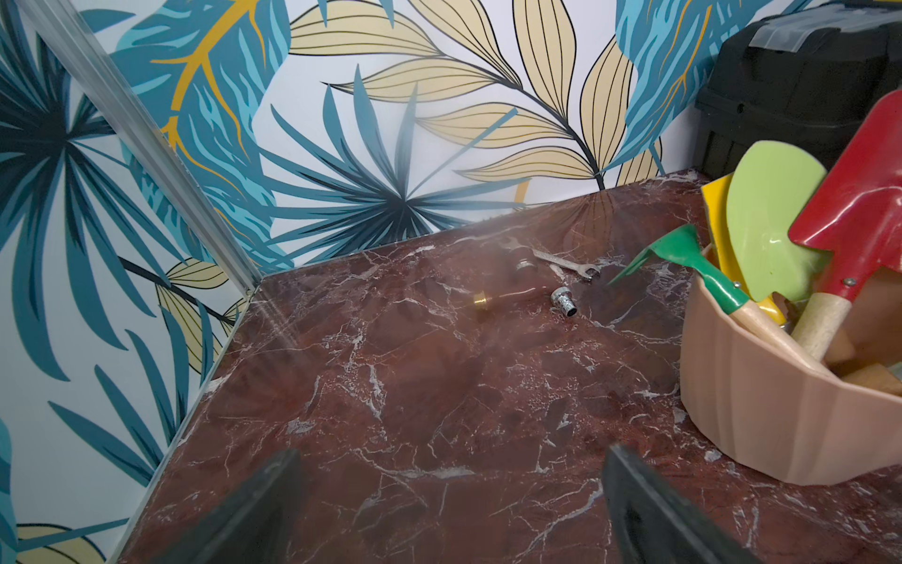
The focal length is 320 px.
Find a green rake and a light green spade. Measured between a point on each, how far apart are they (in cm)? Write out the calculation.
Green rake: at (677, 249), depth ≈ 20.8 cm
Light green spade: at (771, 215), depth ≈ 21.6 cm
Difference in the image plane ≈ 7.5 cm
Depth difference = 21.6 − 20.8 = 0.8 cm
Distance = √(difference in the image plane² + depth difference²) = √(7.5² + 0.8²) = 7.5 cm
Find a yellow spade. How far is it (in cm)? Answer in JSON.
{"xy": [718, 210], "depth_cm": 21.2}
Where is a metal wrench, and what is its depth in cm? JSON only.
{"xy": [560, 261], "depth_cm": 42.4}
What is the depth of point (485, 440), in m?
0.28
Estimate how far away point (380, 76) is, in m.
0.44
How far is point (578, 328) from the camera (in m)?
0.35
